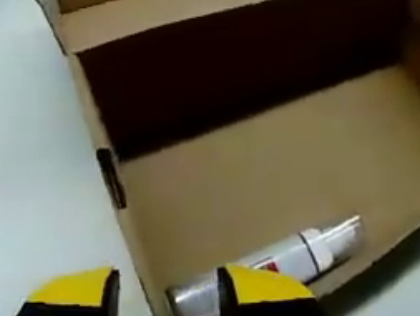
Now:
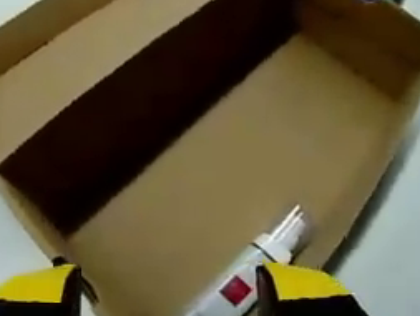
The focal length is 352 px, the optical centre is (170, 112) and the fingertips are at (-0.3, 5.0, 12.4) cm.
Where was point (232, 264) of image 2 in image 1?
[271, 248]
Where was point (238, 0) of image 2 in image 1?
[353, 7]
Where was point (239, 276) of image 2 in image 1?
[275, 263]
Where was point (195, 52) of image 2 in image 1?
[300, 34]
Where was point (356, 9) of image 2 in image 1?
out of view
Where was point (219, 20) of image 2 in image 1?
[332, 14]
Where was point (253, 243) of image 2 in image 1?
[300, 235]
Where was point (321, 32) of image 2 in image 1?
out of view
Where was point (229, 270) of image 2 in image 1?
[267, 252]
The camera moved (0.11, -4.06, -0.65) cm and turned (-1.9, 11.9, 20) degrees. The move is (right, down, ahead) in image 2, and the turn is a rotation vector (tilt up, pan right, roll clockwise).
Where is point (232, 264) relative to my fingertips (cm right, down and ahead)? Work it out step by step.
Match in image 1: (271, 248)
Lens distortion: too large to triangulate
Depth by eye: about 19.8 cm
Right of the camera: about 3.8 cm
Down from the camera: about 9.3 cm
Offset = (right, down, depth) - fingertips = (3.8, 9.3, 19.8) - (-0.3, 5.0, 12.4) = (4.1, 4.3, 7.4) cm
Would the fingertips close on that exact spot? no
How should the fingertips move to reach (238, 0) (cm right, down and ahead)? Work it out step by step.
Match in image 1: (353, 7)
Lens distortion: too large to triangulate
Depth by eye: about 25.5 cm
Right of the camera: about 5.1 cm
Down from the camera: about -8.5 cm
Offset = (right, down, depth) - fingertips = (5.1, -8.5, 25.5) - (-0.3, 5.0, 12.4) = (5.4, -13.5, 13.1) cm
Would the fingertips close on that exact spot? no
